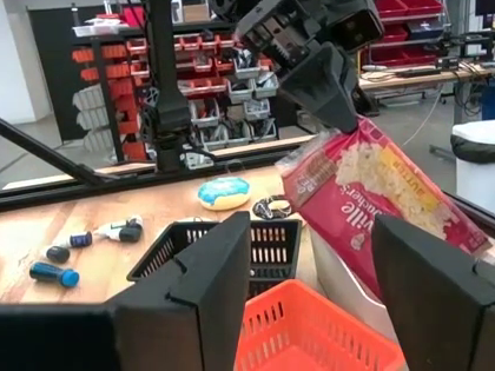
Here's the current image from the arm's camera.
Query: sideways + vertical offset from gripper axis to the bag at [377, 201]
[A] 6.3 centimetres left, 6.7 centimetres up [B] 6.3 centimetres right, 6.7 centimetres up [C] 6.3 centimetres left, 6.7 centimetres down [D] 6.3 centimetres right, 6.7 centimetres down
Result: D
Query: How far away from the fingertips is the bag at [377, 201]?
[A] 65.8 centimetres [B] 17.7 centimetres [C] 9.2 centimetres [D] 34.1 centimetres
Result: B
